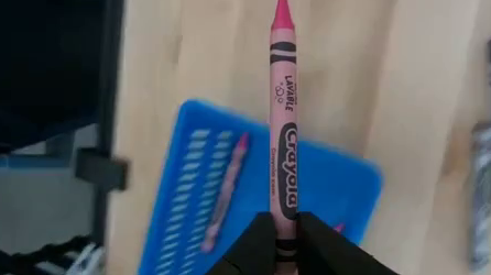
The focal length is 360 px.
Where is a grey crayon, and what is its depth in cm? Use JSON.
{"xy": [483, 130], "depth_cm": 18.1}
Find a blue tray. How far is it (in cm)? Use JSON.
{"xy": [339, 179], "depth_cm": 21.7}
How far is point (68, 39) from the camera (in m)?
0.305
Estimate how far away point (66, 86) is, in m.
0.314
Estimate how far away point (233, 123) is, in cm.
20.2
